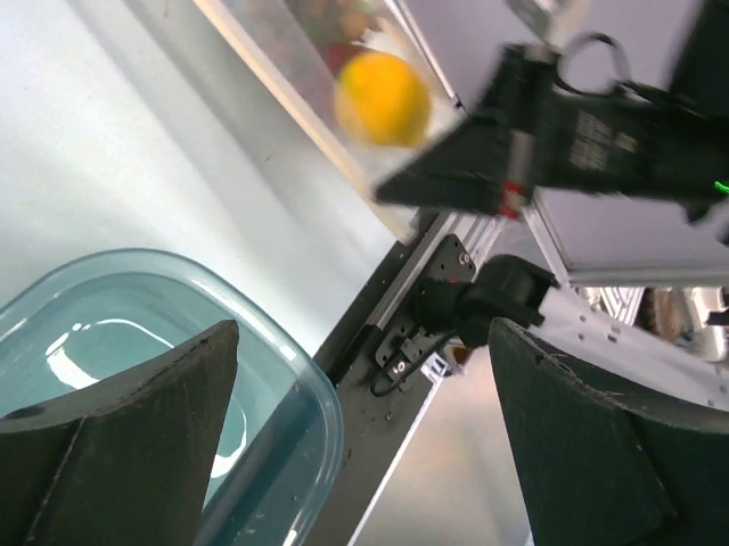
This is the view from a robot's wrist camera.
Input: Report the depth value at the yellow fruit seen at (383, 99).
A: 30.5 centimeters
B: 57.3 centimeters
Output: A
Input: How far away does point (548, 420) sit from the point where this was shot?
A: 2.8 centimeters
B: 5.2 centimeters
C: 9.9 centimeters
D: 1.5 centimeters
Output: C
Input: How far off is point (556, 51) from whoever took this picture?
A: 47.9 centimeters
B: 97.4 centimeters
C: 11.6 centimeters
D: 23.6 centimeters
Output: D
